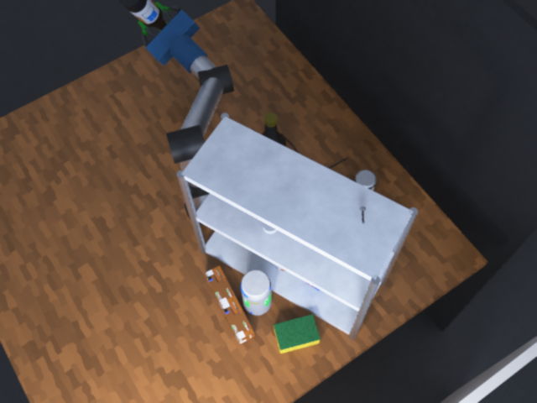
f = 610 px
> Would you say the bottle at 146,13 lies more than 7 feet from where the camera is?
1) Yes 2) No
2
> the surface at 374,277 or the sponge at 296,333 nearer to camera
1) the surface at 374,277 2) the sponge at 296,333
1
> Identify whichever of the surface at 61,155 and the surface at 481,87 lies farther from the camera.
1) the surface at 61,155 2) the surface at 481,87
1
